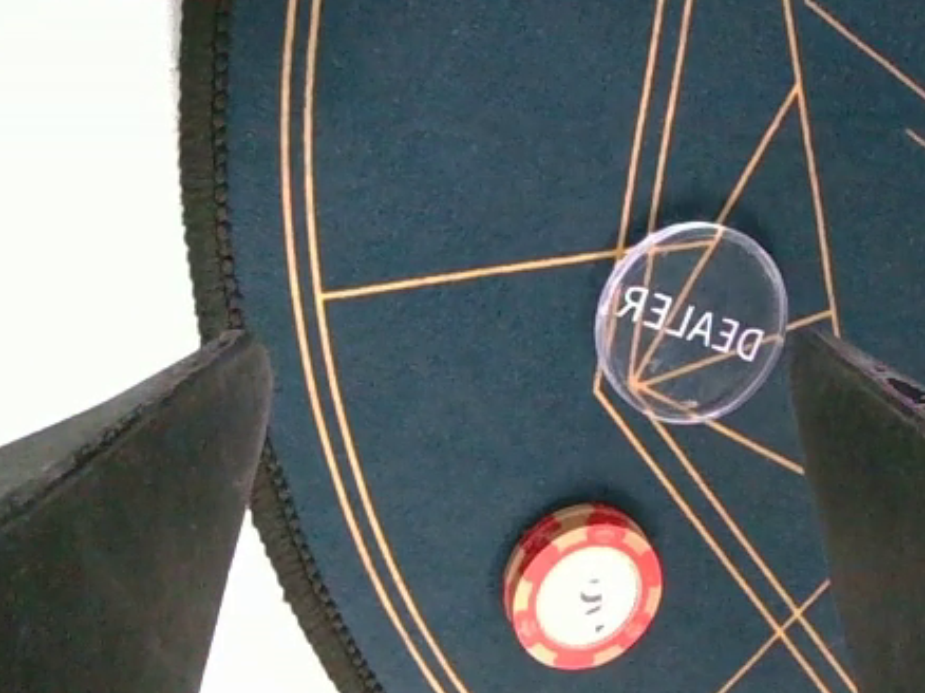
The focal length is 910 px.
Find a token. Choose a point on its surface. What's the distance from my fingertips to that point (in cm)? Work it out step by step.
Where the fingertips would meet: pixel (519, 353), depth ≈ 14.9 cm
Token: pixel (581, 575), depth ≈ 22.5 cm
Forward = object depth - fingertip depth = 22.5 - 14.9 = 7.6 cm
Right of the fingertips ≈ 1.4 cm
Down from the fingertips ≈ 6.4 cm
Total distance = sqrt(forward^2 + right^2 + down^2) = sqrt(7.6^2 + 1.4^2 + 6.4^2) = 10.0 cm
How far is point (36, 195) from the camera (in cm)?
18.0
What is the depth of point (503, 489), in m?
0.220
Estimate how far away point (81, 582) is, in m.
0.090
